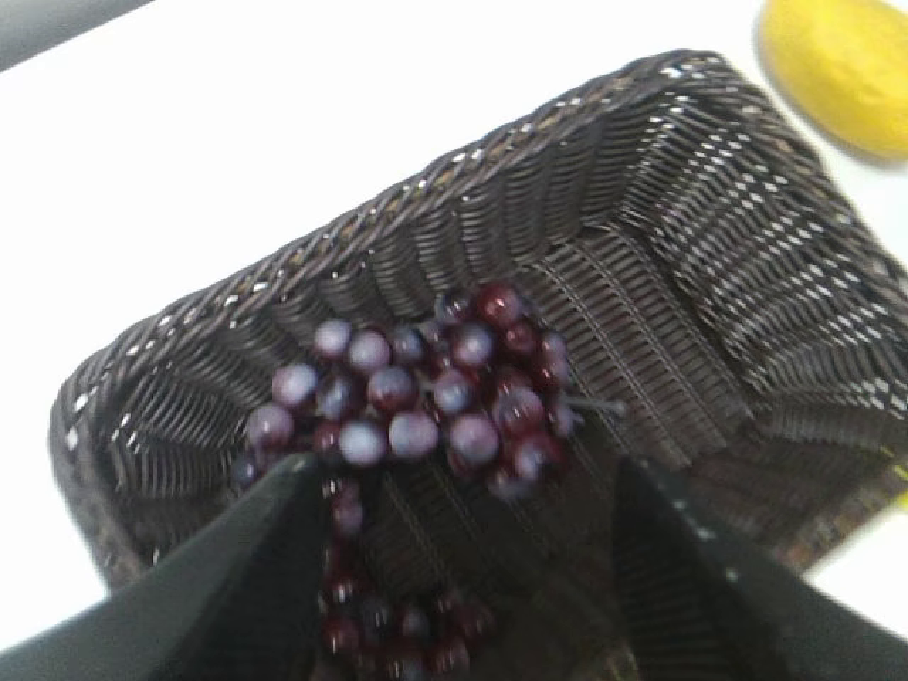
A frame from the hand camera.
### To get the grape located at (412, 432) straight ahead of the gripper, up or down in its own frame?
down

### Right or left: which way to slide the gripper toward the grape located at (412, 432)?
left

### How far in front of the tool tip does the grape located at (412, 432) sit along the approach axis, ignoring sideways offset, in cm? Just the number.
13.3

